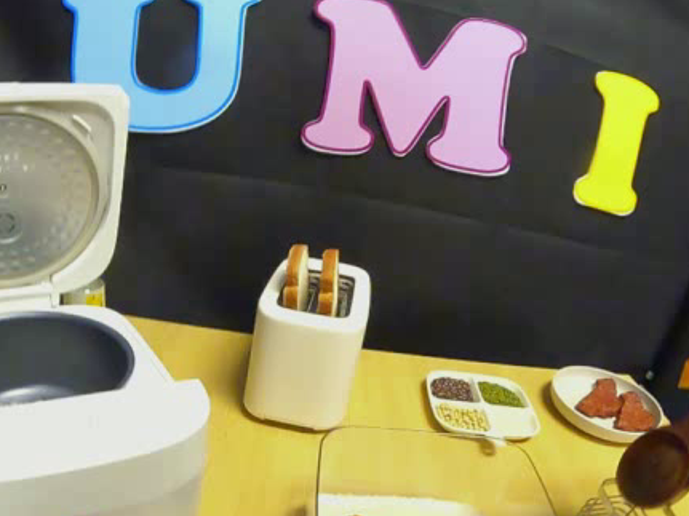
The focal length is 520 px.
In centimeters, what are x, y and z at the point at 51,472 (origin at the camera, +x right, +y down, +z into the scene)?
(-15.7, 13.6, 22.6)

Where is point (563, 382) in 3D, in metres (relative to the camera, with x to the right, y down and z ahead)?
(0.377, 0.220, 0.779)

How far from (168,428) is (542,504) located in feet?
1.510

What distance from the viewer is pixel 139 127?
0.746 metres

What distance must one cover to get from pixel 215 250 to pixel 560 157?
24.75 inches

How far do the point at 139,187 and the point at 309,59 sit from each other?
1.184 ft

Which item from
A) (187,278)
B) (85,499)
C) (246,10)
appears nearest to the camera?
(85,499)

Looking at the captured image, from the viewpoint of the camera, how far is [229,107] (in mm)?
758

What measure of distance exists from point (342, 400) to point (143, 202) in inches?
18.95

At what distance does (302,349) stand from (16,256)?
324mm

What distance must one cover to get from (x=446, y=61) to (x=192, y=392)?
27.64 inches

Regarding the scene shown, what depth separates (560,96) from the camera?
805mm

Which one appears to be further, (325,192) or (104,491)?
(325,192)

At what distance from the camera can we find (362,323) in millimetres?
559

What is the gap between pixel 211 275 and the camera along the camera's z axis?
2.710 feet

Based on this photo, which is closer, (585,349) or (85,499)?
(85,499)

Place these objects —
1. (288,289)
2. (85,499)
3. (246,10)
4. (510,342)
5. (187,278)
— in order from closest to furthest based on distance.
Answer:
1. (85,499)
2. (288,289)
3. (246,10)
4. (187,278)
5. (510,342)

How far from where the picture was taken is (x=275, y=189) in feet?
2.630

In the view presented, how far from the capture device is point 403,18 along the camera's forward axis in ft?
2.442

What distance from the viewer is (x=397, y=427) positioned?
62.4 centimetres

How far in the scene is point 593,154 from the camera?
0.840m

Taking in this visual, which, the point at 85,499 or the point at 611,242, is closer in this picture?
the point at 85,499

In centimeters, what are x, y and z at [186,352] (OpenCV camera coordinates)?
(-23.1, 15.9, 71.7)
